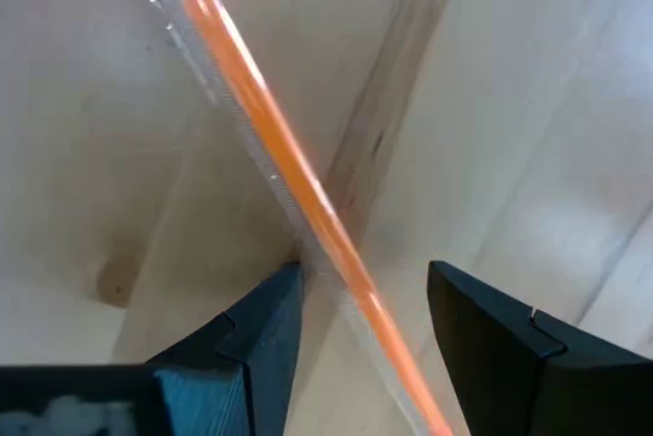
left or right from the fingertips to the orange stick: Left
wrist-cam vertical offset from the gripper axis to the orange stick: Up 2.1 inches
